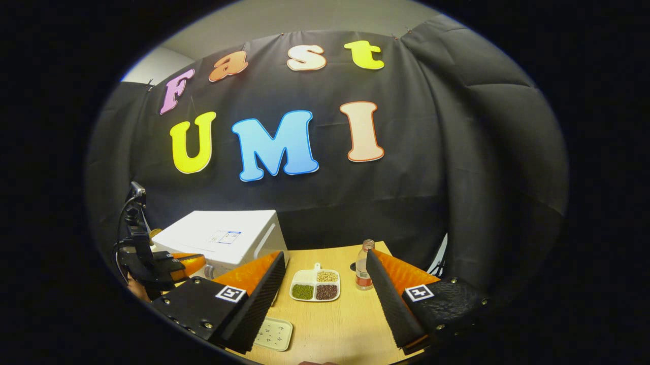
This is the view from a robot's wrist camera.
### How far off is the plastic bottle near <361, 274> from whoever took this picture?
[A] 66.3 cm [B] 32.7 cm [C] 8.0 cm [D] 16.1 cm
B

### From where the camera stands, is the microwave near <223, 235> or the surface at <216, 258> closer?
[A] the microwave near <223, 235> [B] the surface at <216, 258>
B

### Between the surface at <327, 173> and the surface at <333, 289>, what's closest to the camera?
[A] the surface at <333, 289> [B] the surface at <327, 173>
A

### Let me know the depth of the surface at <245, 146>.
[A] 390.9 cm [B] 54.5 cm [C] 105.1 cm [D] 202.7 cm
B

